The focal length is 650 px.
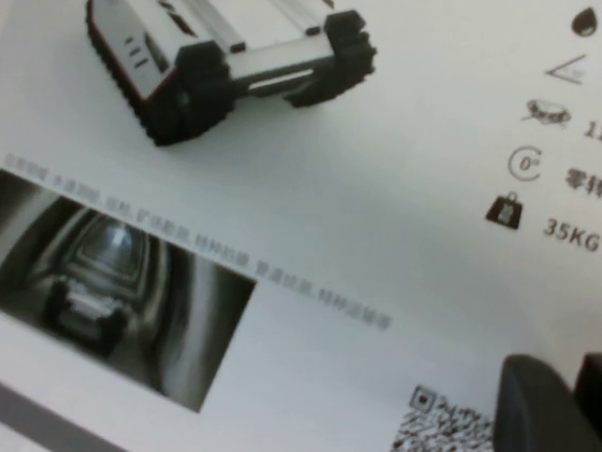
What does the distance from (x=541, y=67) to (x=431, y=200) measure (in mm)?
36

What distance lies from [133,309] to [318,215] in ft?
0.16

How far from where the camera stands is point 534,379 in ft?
0.34

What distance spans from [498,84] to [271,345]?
0.245ft

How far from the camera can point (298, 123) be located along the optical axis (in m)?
0.15

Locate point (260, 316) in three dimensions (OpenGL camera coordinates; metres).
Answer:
(-0.009, -0.020, -0.146)

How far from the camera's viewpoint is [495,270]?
0.13 meters

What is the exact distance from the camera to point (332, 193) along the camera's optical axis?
14.5 cm

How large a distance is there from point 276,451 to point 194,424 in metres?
0.02

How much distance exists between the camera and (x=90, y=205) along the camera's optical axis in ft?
0.52

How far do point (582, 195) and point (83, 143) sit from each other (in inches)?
4.48

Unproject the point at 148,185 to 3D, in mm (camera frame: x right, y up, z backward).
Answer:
(-36, 10, -155)

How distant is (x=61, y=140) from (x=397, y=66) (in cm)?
8.3

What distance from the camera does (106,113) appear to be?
16.0cm

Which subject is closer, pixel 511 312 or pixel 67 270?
pixel 511 312

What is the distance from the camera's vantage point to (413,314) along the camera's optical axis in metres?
0.14

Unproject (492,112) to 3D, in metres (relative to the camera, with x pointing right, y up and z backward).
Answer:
(0.041, 0.024, -0.139)

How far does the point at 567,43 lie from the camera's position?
13.7cm

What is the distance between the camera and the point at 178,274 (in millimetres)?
151

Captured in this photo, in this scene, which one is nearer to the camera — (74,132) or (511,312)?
(511,312)
